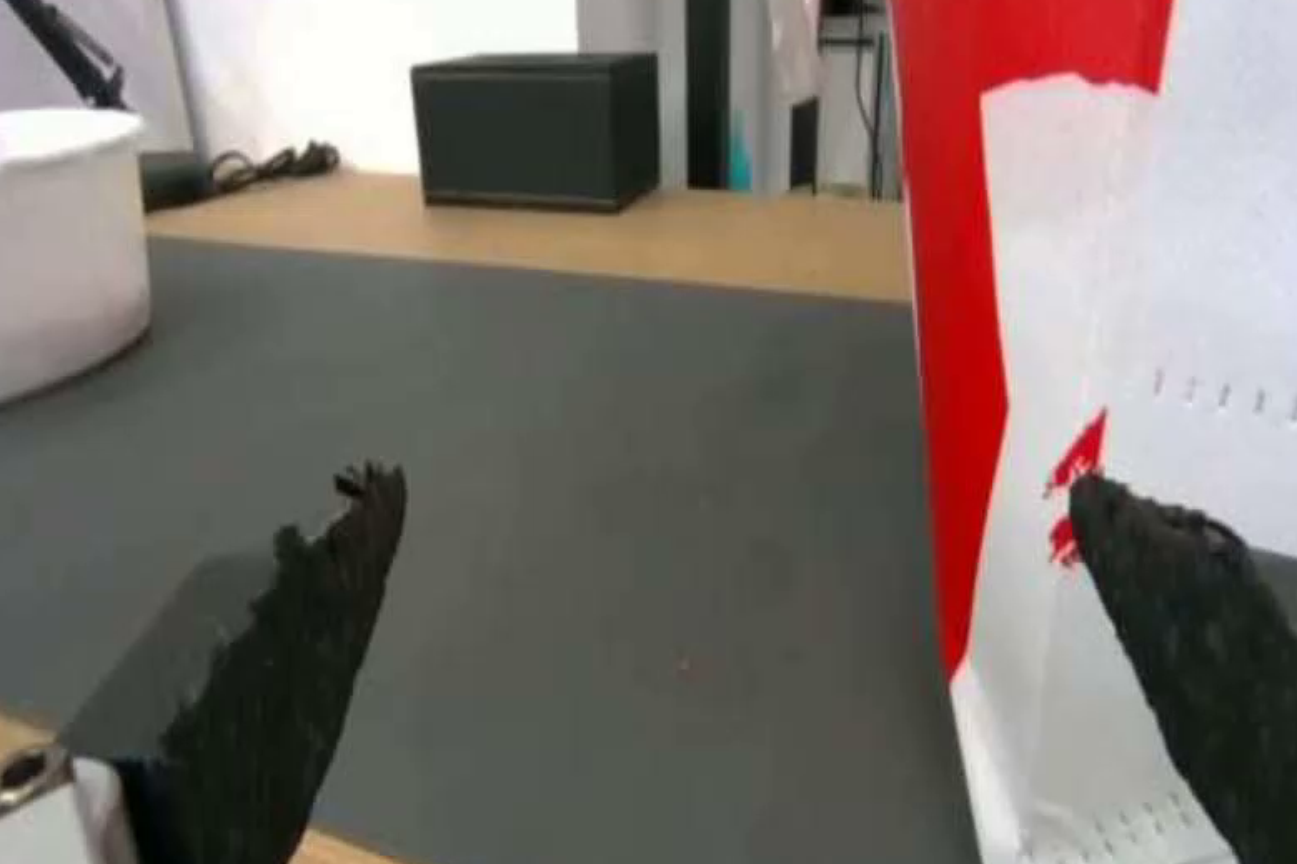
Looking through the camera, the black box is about 72.3 centimetres away.
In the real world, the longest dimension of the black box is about 22.7 centimetres.
